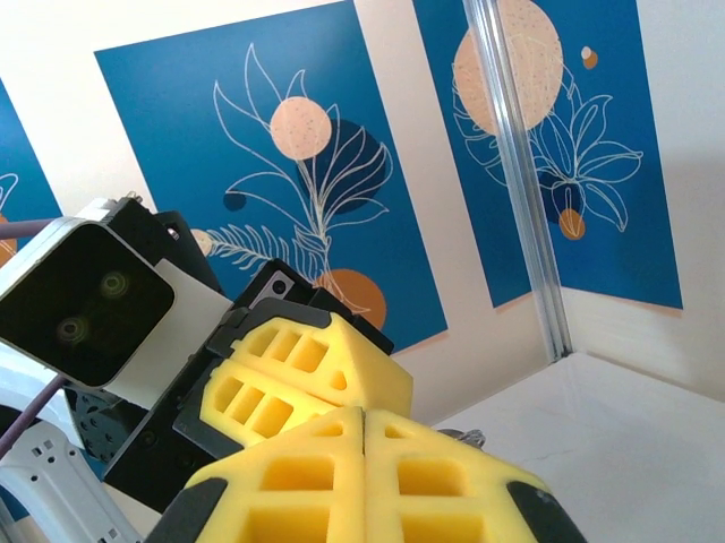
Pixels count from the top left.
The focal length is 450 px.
What's the distance from my viewpoint to pixel (470, 94)?
a) 2.98m
b) 1.57m
c) 0.83m
d) 5.65m
c

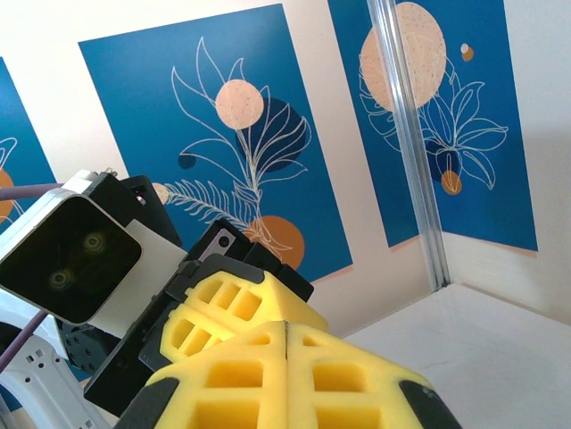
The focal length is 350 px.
What's the distance from my viewpoint to pixel (389, 54)?
a) 0.82m
b) 0.40m
a

